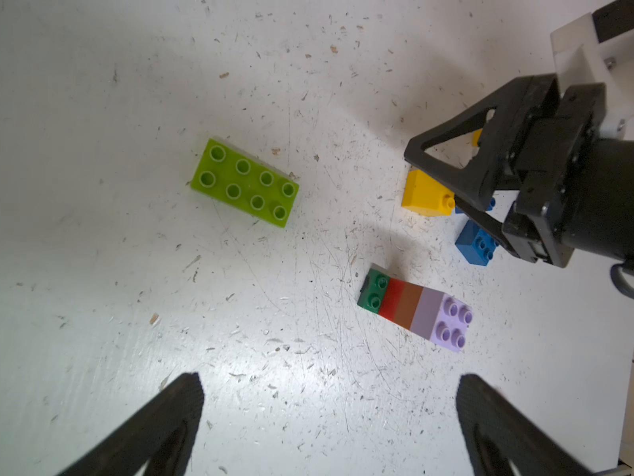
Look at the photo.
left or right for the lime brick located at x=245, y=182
left
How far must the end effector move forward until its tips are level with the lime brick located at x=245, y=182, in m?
0.107
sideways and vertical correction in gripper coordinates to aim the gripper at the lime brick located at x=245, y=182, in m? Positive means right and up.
[-0.055, 0.041]
